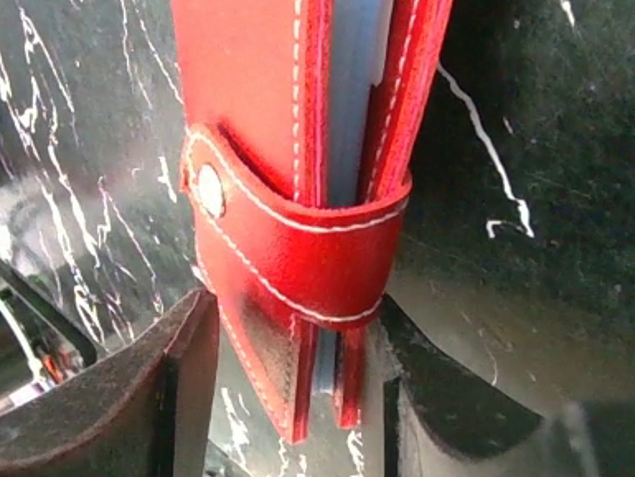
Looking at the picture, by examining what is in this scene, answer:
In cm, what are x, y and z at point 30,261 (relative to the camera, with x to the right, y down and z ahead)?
(-16.9, 1.4, 42.3)

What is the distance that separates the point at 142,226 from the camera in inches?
10.29

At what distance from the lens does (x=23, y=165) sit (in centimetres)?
34.4

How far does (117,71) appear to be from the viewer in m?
0.22

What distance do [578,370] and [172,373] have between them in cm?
7.3

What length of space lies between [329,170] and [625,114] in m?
0.04

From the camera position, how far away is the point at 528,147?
116mm

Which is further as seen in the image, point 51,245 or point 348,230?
point 51,245

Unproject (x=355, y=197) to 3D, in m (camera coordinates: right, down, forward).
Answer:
(0.006, -0.006, 0.110)

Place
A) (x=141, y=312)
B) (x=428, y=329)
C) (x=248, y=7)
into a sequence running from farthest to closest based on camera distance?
1. (x=141, y=312)
2. (x=428, y=329)
3. (x=248, y=7)

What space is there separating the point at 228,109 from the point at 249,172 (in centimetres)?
1.3

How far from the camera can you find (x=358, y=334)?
0.13 meters

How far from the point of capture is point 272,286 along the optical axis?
0.394 ft

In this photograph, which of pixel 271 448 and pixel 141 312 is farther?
pixel 141 312

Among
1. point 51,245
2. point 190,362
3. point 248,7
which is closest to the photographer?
point 248,7

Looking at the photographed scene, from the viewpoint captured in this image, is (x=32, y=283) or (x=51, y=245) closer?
(x=51, y=245)

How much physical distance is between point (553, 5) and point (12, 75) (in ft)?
0.85

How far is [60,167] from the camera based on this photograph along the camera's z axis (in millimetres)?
305

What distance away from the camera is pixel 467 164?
0.420 feet

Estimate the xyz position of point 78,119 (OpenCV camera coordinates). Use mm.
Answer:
(-88, -44, 263)

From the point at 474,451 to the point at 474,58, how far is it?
73mm

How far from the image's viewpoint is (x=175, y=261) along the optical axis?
253 millimetres

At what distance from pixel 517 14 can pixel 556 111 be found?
16 mm
